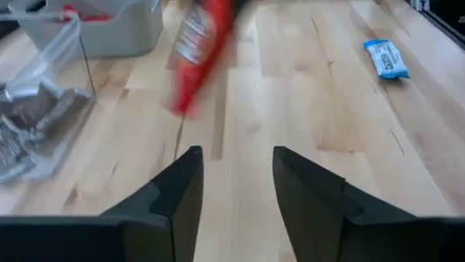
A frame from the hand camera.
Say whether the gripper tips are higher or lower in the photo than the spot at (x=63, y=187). The gripper tips are higher in the photo.
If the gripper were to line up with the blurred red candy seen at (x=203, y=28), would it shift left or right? Left for the blurred red candy seen at (x=203, y=28).
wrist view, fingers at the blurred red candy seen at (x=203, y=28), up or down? That's a move up.
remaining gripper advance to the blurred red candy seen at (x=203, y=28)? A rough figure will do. 40 mm more.
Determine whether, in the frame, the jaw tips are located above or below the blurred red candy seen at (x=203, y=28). In the frame, the jaw tips are below the blurred red candy seen at (x=203, y=28).
